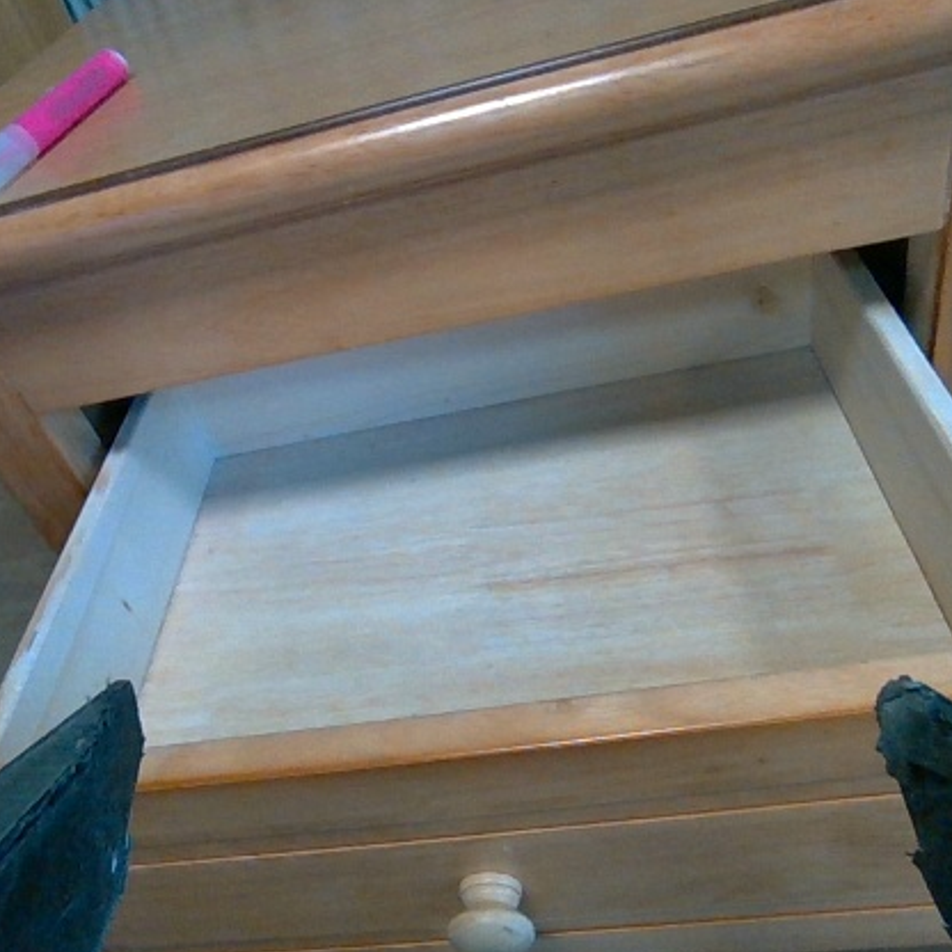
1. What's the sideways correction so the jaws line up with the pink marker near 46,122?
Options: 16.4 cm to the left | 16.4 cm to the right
16.4 cm to the left
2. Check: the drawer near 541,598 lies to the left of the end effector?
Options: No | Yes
No
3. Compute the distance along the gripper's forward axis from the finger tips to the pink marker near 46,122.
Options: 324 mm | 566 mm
324 mm
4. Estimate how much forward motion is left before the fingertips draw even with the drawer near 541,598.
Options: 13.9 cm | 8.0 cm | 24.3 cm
24.3 cm
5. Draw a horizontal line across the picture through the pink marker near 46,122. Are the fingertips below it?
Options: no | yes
yes
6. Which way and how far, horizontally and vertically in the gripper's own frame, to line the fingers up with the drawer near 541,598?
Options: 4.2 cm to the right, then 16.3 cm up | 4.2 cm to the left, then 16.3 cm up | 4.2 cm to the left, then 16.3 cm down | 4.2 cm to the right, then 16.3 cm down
4.2 cm to the right, then 16.3 cm down
